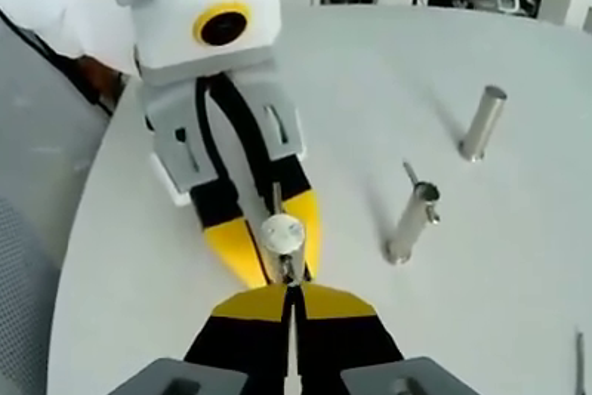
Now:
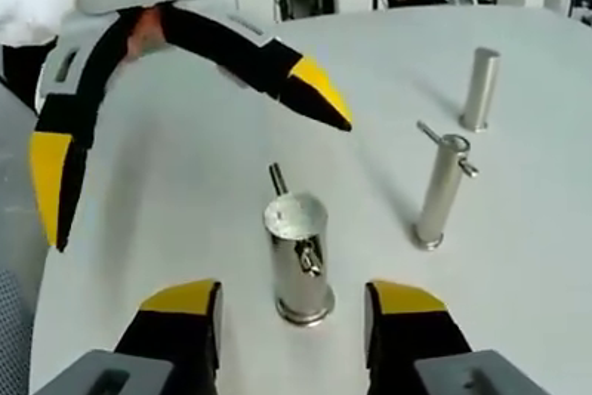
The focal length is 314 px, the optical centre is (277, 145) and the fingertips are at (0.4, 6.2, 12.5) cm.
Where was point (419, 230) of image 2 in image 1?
[391, 245]
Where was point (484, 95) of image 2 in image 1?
[485, 131]
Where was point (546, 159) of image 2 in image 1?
[530, 200]
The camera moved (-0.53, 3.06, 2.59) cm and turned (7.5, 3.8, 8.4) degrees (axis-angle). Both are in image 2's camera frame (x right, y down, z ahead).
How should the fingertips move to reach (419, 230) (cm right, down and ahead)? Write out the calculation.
In image 1: (391, 245)
Lens distortion: significant, but it mostly cancels in the depth
Corrected for the turn = (391, 245) rotated by (-7.5, -3.8, -8.4) degrees = (389, 272)
Shift in y = 272 - 230 = 42 px
Pixels from centre = 272 - 145 = 127 px
Depth = (focal length · move down - pixels from centre · move ahead) / shift = (314 · 3.06 - 127 · 2.59) / 42 = (960.84 - 328.93) / 42 = 631.91 / 42 = 15.0 cm
Right of the camera ≈ 7.5 cm
Down from the camera ≈ 4.5 cm
Offset = (right, down, depth) - fingertips = (7.5, 4.5, 15.0) - (0.4, 6.2, 12.5) = (7.1, -1.7, 2.5) cm
Between the fingers? no
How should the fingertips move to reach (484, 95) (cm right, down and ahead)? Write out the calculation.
In image 1: (485, 131)
Lens distortion: significant, but it mostly cancels in the depth
Corrected for the turn = (485, 131) rotated by (-7.5, -3.8, -8.4) degrees = (455, 144)
Shift in y = 144 - 95 = 49 px
Pixels from centre = 144 - 145 = -1 px
Depth = (focal length · move down - pixels from centre · move ahead) / shift = (314 · 3.06 - (-1) · 2.59) / 49 = (960.84 - (-2.59)) / 49 = 963.43 / 49 = 19.7 cm
Right of the camera ≈ 15.6 cm
Down from the camera ≈ -3.8 cm
Offset = (right, down, depth) - fingertips = (15.6, -3.8, 19.7) - (0.4, 6.2, 12.5) = (15.2, -10.0, 7.2) cm
Between the fingers? no
